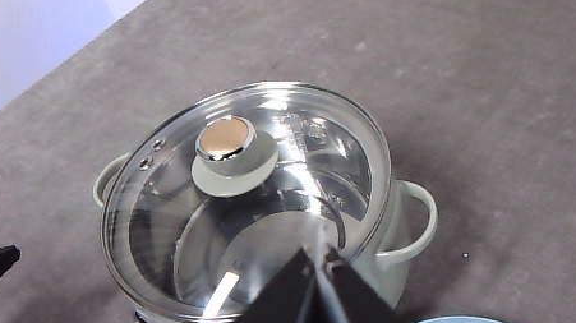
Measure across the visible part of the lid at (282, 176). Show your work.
Real span ~ 23.9 cm
Endpoints: (109, 263), (378, 128)
Span in the image = sqrt((378 - 109)**2 + (263 - 128)**2) = 301 px
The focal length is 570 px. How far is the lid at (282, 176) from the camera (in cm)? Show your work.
Distance from the camera = focal length * real span / span in the image = 570 * 23.9 / 301 = 45.3 cm
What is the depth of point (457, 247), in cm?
54.0
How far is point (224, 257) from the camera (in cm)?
55.9
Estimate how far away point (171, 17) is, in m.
0.942
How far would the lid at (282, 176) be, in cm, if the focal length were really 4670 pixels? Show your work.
Distance from the camera = focal length * real span / span in the image = 4670 * 23.9 / 301 = 370.8 cm
